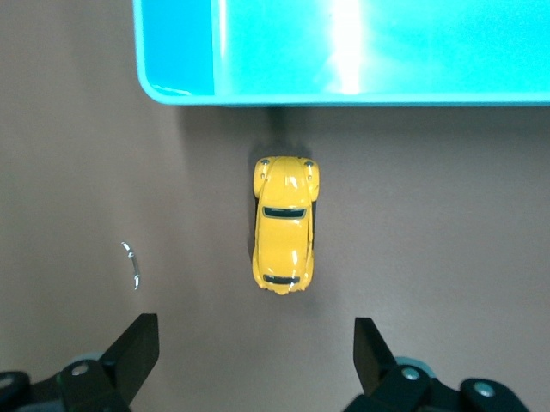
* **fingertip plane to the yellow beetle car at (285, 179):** 0.076m.
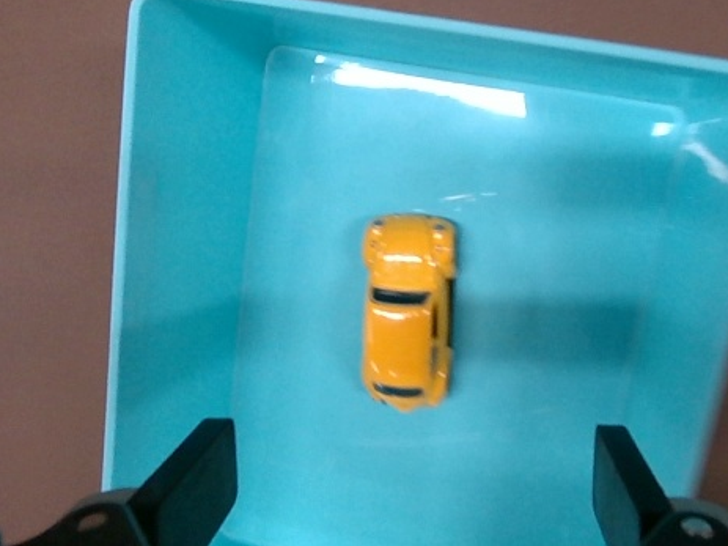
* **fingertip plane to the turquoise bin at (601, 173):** 0.157m.
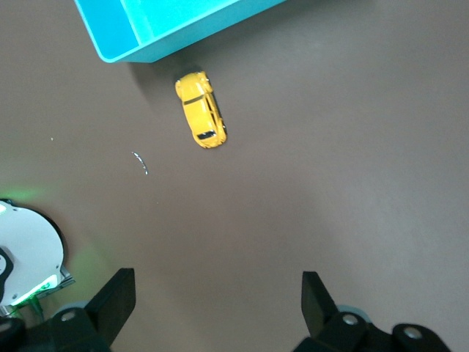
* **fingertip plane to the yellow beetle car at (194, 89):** 0.234m.
